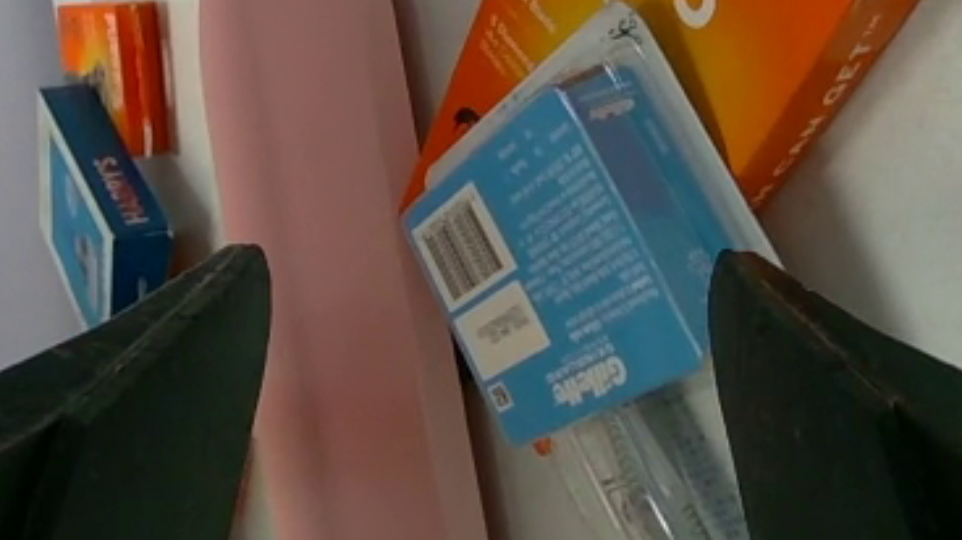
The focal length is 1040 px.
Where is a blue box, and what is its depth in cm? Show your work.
Location: (567, 247)
Edges: (510, 121), (645, 391)
Size in the image = sqrt((645 - 510)^2 + (391 - 121)^2) = 302 px
Actual size ≈ 6.8 cm
Depth = focal length * actual size / size in the image = 1040 * 6.8 / 302 = 23.4 cm
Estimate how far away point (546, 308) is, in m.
0.249
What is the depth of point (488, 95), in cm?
30.0
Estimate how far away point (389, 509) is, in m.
0.381
